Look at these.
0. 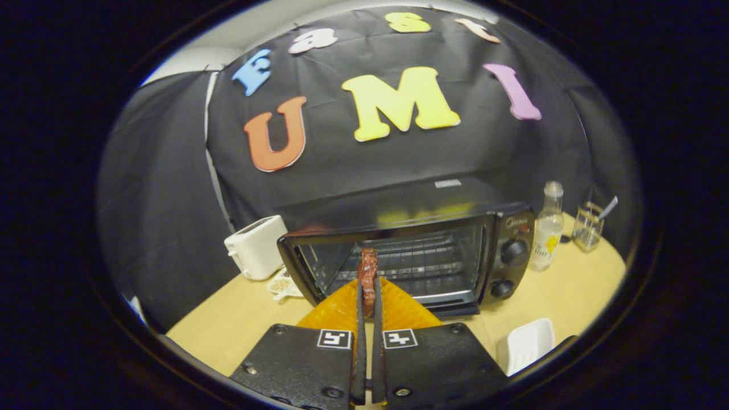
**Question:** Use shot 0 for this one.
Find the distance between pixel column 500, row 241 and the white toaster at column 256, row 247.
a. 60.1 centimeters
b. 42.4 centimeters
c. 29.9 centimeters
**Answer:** a

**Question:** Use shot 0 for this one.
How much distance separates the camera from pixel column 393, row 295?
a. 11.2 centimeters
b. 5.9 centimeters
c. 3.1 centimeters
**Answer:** a

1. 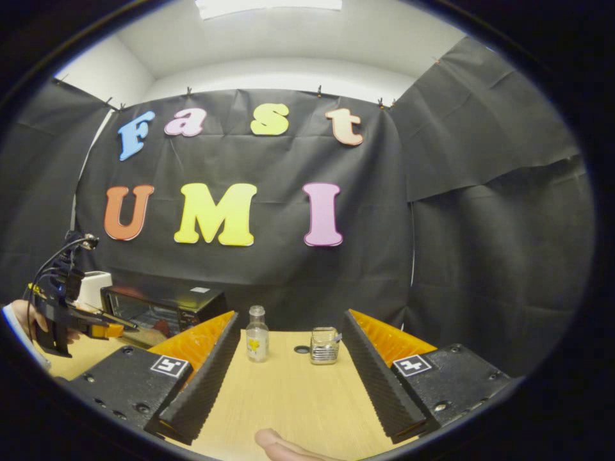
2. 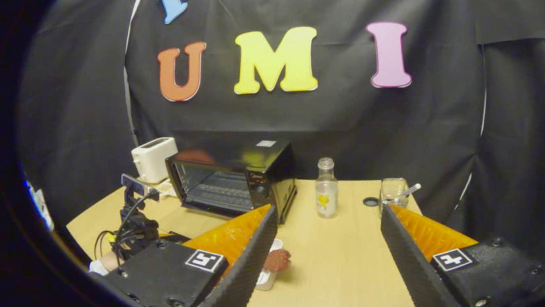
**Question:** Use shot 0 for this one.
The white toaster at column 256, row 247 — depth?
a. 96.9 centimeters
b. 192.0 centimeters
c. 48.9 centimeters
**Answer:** c

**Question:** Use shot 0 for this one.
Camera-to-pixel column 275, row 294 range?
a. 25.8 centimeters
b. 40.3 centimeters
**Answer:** b

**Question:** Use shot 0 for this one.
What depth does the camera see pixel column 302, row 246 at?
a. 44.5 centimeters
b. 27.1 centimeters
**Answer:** b

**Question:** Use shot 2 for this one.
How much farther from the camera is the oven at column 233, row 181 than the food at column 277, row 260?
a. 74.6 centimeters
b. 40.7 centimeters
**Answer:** b

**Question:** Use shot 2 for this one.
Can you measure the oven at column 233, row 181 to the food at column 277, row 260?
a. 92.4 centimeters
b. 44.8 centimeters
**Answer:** b

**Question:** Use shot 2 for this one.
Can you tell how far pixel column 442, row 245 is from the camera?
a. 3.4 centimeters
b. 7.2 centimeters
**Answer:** b

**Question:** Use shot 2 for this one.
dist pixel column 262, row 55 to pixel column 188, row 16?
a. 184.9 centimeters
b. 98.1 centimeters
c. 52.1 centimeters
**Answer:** c

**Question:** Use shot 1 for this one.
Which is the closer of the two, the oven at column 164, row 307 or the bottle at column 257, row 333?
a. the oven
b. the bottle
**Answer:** a

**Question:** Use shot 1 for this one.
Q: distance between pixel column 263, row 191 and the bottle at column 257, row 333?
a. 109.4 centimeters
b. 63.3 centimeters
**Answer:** b

